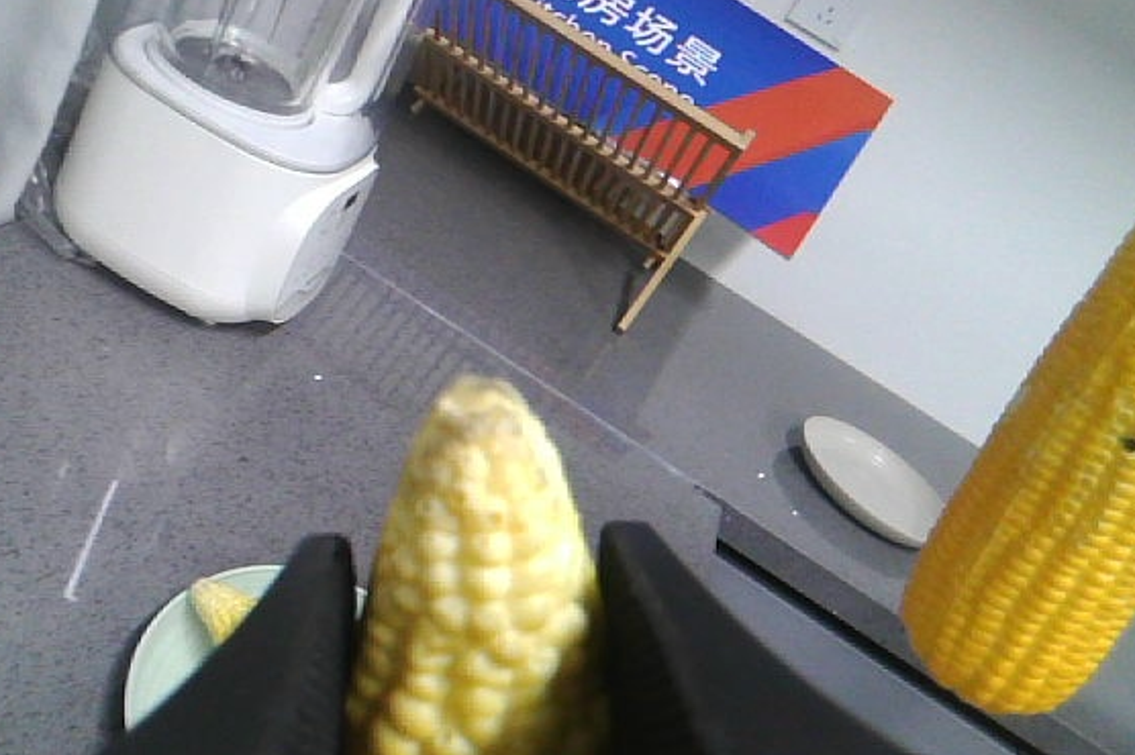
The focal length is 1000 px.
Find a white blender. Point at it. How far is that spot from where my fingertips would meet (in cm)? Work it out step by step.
Where the fingertips would meet: at (473, 595), depth ≈ 12.0 cm
White blender: at (217, 172), depth ≈ 72.1 cm
Forward = object depth − fingertip depth = 72.1 − 12.0 = 60.1 cm
Right of the fingertips ≈ -18.2 cm
Down from the fingertips ≈ -15.4 cm
Straight-line distance = √(forward² + right² + down²) = √(60.1² + (-18.2)² + (-15.4)²) = 64.7 cm
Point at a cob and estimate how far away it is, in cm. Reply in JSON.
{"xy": [1029, 584], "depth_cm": 26.7}
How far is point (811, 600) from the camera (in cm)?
101.5
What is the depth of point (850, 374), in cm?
146.7
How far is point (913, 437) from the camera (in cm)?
138.7
